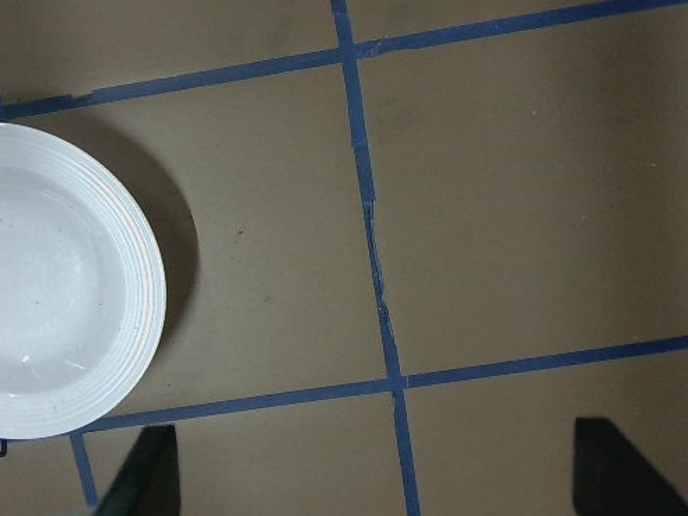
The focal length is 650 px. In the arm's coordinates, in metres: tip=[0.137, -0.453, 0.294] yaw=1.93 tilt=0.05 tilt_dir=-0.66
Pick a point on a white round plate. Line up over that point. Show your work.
White round plate: at (20, 274)
Going straight down, the gripper lands at: (360, 233)
Offset right in the picture ≈ -0.244 m
Offset up in the picture ≈ -0.027 m
Picture right, in the arm's axes = (cos(yaw), sin(yaw)) = (cos(1.93), sin(1.93)) = (-0.352, 0.936)
Picture up, in the arm's axes = (-sin(yaw), cos(yaw)) = (-0.936, -0.352)
Move = offset right × picture right + offset up × picture up = -0.244 × (-0.352, 0.936) + (-0.027) × (-0.936, -0.352) = (0.111, -0.219) m
Target = tip + move = (0.137, -0.453) + (0.111, -0.219) = (0.248, -0.672) m
Distance to move = √(0.111² + (-0.219)²) = 0.246 m
Lined up already (within 0.02 m)? 0.246 ≥ 0.02, so no
